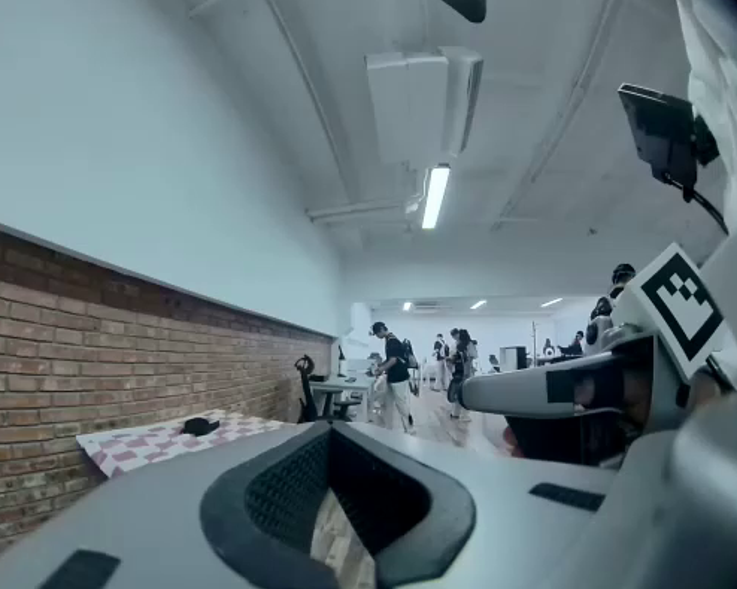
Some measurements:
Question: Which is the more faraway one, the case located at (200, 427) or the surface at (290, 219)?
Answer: The surface at (290, 219).

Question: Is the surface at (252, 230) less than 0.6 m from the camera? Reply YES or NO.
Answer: NO.

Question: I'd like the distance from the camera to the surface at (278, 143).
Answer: 1.82 m.

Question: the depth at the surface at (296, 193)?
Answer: 2.24 m.

